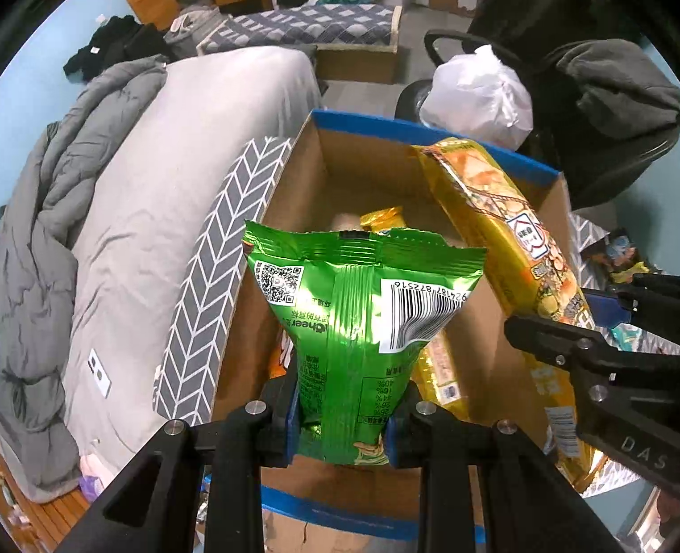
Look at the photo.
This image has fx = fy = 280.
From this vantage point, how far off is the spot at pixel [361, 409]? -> 7.3 cm
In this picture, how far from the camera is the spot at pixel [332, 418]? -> 7.5 cm
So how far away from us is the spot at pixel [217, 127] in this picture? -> 66.3 cm
